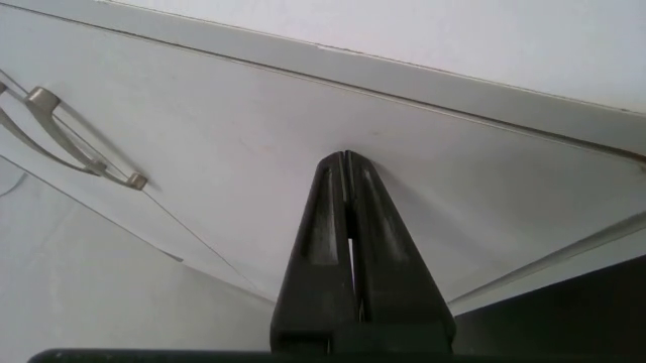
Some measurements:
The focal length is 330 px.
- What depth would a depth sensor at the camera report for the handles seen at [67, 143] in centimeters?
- 24.0 cm
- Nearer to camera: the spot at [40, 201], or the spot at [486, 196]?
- the spot at [486, 196]
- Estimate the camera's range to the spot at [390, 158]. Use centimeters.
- 12.8 cm
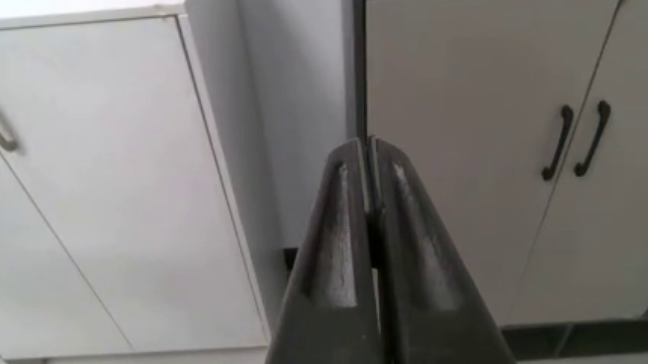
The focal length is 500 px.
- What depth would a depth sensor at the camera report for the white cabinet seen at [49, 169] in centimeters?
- 73.2 cm
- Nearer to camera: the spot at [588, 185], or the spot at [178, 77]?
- the spot at [178, 77]
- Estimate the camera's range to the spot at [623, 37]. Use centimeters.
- 61.3 cm
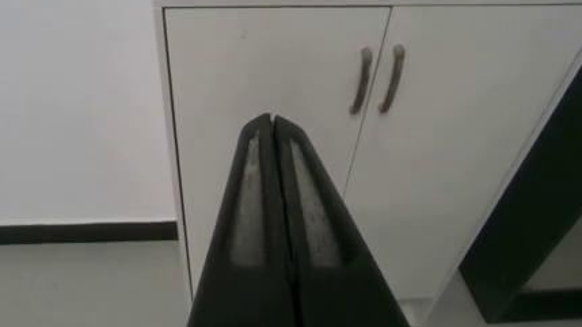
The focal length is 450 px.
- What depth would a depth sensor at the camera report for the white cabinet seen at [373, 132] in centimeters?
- 69.8 cm
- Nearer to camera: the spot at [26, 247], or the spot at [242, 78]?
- the spot at [242, 78]
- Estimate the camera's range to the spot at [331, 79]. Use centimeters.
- 61.6 cm
